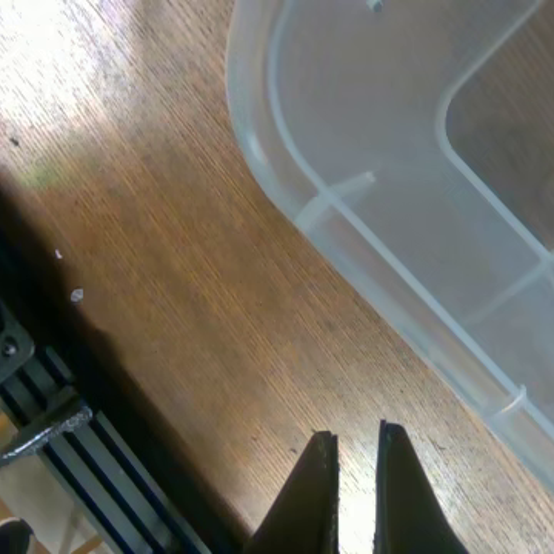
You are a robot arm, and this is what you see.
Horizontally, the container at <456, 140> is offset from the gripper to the right.
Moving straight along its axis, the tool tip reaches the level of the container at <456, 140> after 5 inches.
